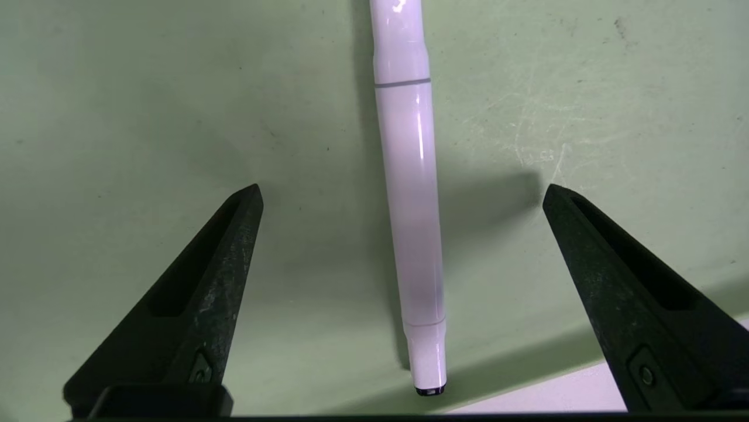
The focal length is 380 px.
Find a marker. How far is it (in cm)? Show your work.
Location: (410, 194)
Endpoints: (388, 198), (438, 195)
Apparent span = √((438 - 388)² + (198 - 195)²) = 50 px
Physical span ≈ 1.5 cm
Depth = focal length × physical span / apparent span = 380 × 1.5 / 50 = 11.4 cm
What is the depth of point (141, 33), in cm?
10.9
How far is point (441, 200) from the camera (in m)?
0.128
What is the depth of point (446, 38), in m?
0.111
